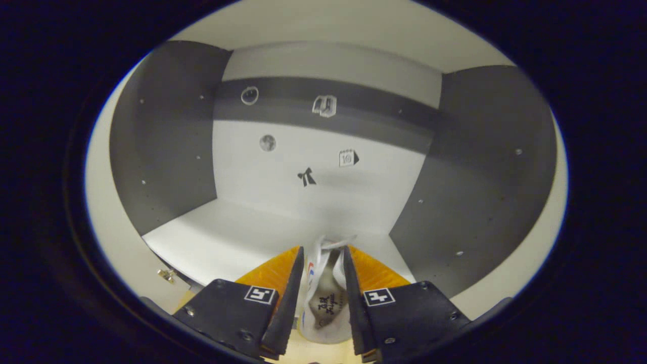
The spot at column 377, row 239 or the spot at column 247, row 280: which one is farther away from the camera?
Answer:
spot at column 377, row 239
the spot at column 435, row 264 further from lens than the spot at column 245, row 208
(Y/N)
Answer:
N.
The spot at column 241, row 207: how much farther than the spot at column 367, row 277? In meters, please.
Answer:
0.304
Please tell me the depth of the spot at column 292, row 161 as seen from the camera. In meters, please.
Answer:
0.333
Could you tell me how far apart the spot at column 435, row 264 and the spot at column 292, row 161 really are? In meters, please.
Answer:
0.347
